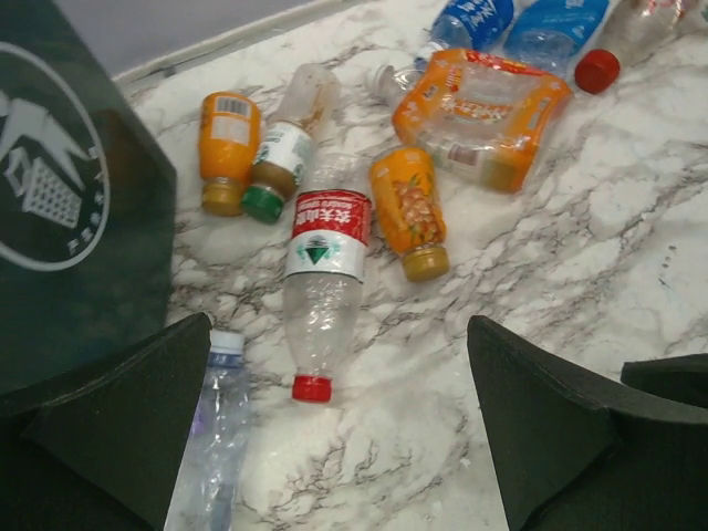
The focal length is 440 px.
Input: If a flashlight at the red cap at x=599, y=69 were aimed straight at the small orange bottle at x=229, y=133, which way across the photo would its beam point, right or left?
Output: Left.
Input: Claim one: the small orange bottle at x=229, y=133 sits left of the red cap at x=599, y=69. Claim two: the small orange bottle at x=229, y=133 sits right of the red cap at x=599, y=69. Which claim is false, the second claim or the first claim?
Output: The second claim.
